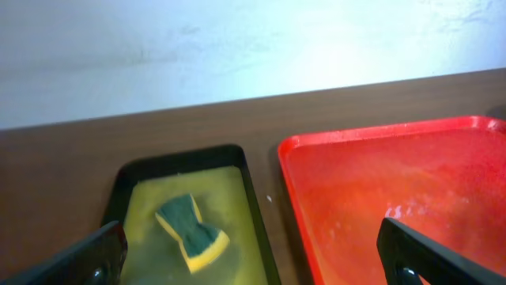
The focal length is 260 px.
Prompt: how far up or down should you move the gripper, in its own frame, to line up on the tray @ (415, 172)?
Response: down 13.9 centimetres

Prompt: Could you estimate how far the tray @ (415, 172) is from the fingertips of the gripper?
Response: 38.3 centimetres

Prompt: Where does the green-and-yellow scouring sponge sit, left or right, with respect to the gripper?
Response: left

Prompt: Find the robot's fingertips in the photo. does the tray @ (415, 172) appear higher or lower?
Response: higher

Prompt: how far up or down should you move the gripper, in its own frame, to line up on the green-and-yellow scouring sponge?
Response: down 14.8 centimetres

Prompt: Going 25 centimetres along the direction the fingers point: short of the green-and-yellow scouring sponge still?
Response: no

